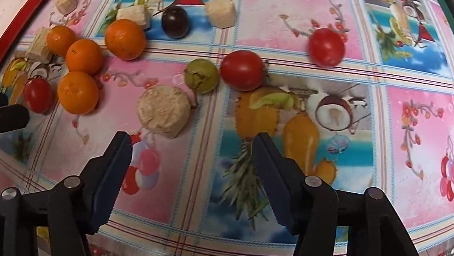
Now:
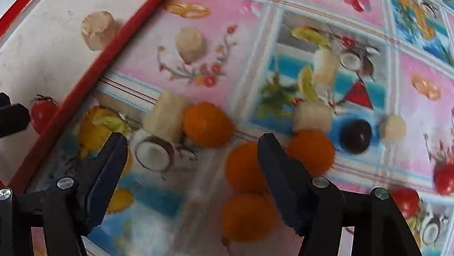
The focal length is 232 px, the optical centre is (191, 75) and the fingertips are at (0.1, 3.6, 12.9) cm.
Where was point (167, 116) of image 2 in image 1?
[38, 41]
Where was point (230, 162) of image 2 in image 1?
[67, 56]
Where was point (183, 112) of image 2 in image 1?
[47, 35]
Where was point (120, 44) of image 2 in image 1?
[26, 17]
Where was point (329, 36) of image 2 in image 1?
out of view
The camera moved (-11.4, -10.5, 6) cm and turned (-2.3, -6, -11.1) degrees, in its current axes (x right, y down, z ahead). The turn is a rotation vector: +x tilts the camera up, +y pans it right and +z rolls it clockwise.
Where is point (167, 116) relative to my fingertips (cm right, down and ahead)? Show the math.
In image 1: (38, 41)
Lens distortion: too large to triangulate
Estimated depth ≈ 16.5 cm
Right of the camera = (x - centre x) · depth / focal length = (167 - 191) · 16.5 / 232 = -1.7 cm
Down from the camera = (y - centre y) · depth / focal length = (116 - 75) · 16.5 / 232 = 2.9 cm
Offset = (right, down, depth) - fingertips = (-1.7, 2.9, 16.5) - (0.1, 3.6, 12.9) = (-1.8, -0.7, 3.6) cm
Would the fingertips close on that exact spot? no
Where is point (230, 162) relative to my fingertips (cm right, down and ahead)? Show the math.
In image 1: (67, 56)
Lens distortion: too large to triangulate
Estimated depth ≈ 14.4 cm
Right of the camera ≈ 2.6 cm
Down from the camera ≈ 5.7 cm
Offset = (right, down, depth) - fingertips = (2.6, 5.7, 14.4) - (0.1, 3.6, 12.9) = (2.5, 2.1, 1.5) cm
Would the fingertips close on that exact spot? no
